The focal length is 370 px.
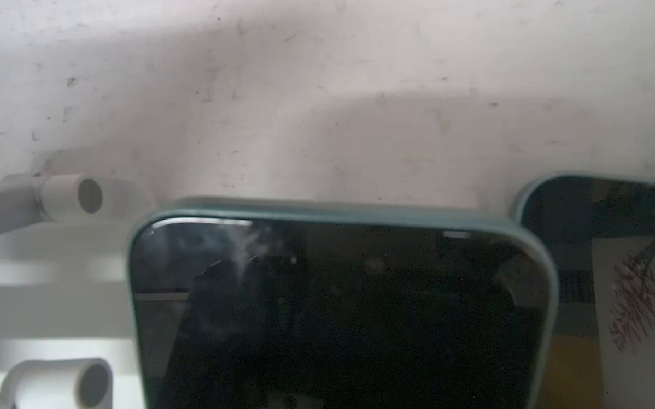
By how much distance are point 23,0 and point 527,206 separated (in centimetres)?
17.9

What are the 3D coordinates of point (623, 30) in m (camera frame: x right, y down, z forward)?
(0.083, -0.045, 0.107)

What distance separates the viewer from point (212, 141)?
4.75 inches

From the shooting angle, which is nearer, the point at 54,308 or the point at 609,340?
the point at 609,340

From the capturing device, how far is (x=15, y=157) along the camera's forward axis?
13.1cm

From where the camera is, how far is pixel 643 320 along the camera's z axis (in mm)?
91

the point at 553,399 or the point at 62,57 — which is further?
the point at 62,57

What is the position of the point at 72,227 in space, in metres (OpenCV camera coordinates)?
(-0.087, 0.008, 0.124)

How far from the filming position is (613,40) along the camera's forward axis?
0.107 meters

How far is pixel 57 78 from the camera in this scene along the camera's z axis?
0.131 m

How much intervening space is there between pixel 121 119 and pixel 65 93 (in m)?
0.024

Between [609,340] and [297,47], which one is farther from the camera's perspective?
[297,47]

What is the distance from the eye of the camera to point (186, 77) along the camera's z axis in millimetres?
124

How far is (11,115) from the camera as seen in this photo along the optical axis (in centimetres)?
13.3

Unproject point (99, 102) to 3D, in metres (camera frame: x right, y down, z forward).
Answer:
(-0.078, -0.032, 0.128)

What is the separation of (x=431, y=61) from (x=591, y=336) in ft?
0.272

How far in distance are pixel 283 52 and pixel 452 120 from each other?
0.184 feet

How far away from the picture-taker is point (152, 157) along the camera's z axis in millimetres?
123

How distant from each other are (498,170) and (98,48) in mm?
136

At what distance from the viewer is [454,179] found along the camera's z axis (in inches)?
4.28

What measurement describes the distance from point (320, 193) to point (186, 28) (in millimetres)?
69
